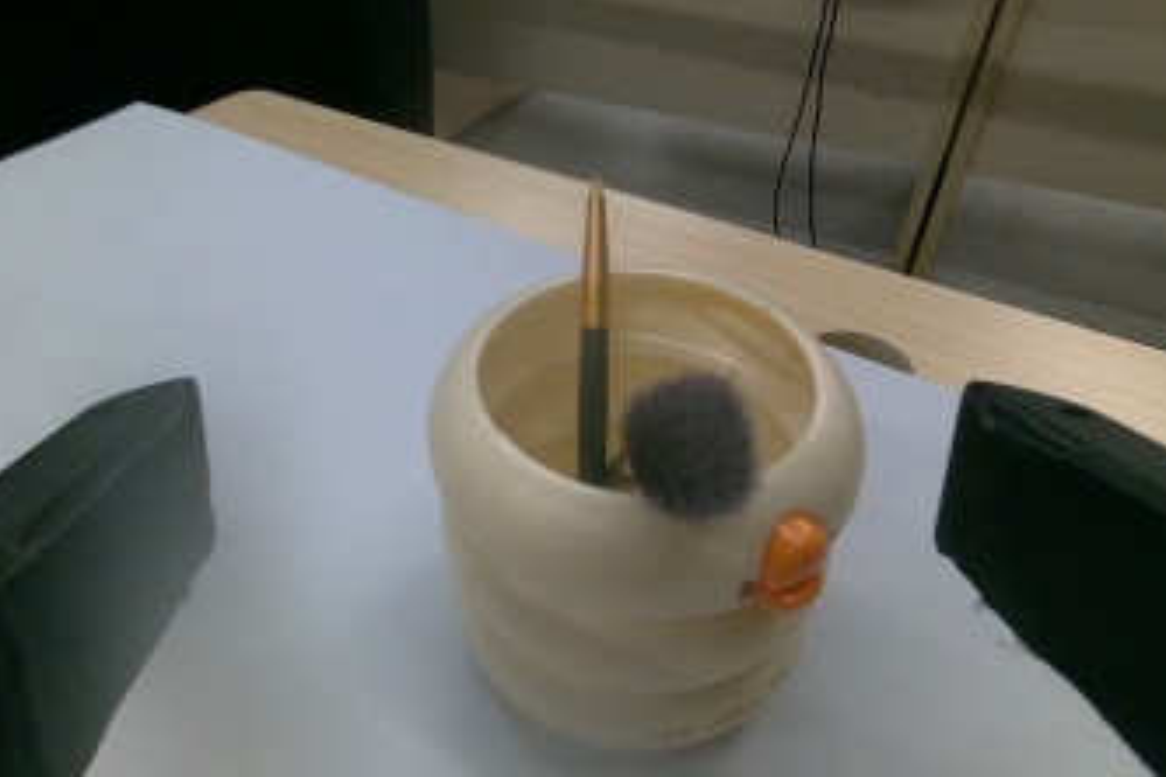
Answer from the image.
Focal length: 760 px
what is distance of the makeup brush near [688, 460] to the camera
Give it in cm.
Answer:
12.8 cm
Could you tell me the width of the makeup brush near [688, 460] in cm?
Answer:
2.1 cm
